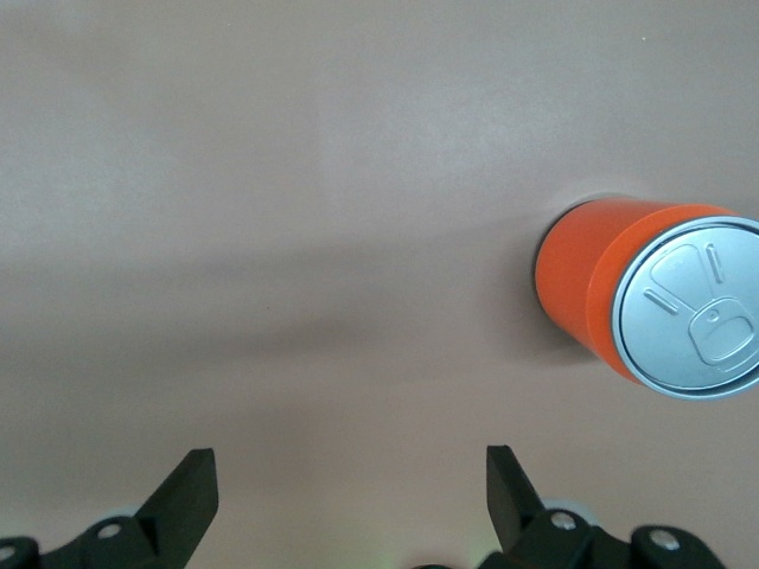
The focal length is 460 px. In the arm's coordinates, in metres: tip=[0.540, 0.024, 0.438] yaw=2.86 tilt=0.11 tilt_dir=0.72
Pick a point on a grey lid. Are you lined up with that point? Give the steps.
Grey lid: at (701, 305)
Where the gripper would land: (390, 262)
Gap right in the picture ≈ 0.276 m
Gap up in the picture ≈ -0.008 m
Picture right, in the arm's axes = (cos(yaw), sin(yaw)) = (cos(2.86), sin(2.86)) = (-0.961, 0.278)
Picture up, in the arm's axes = (-sin(yaw), cos(yaw)) = (-0.278, -0.961)
Move = gap right × picture right + gap up × picture up = 0.276 × (-0.961, 0.278) + (-0.008) × (-0.278, -0.961) = (-0.263, 0.084) m
Goal = tip + move = (0.540, 0.024) + (-0.263, 0.084) = (0.277, 0.108) m
Distance to move = √((-0.263)² + 0.084²) = 0.276 m
Lined up (within 0.02 m)? 0.276 ≥ 0.02, so no
